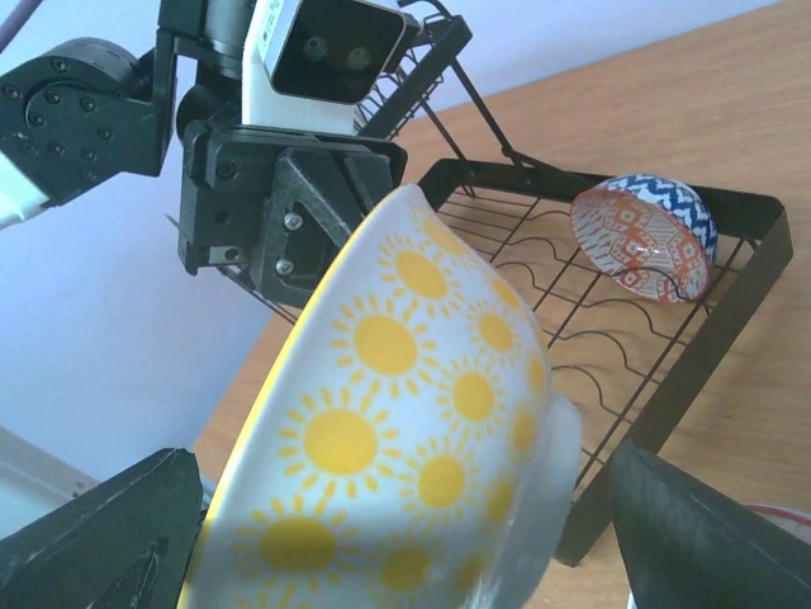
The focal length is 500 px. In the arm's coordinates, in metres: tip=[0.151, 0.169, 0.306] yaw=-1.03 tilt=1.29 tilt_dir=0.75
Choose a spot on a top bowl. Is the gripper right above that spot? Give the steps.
Top bowl: pixel (643, 227)
Going straight down, the gripper lands at: (405, 477)
Error right in the image ≈ 0.064 m
Error up in the image ≈ 0.299 m
Image right, in the arm's axes = (cos(yaw), sin(yaw)) = (cos(-1.03), sin(-1.03)) = (0.515, -0.857)
Image up, in the arm's axes = (-sin(yaw), cos(yaw)) = (0.857, 0.515)
Move = error right × image right + error up × image up = 0.064 × (0.515, -0.857) + 0.299 × (0.857, 0.515) = (0.289, 0.099) m
Target = tip + move = (0.151, 0.169) + (0.289, 0.099) = (0.440, 0.268) m
Distance to move = √(0.289² + 0.099²) = 0.305 m
Lined up (within 0.02 m)? 0.305 ≥ 0.02, so no
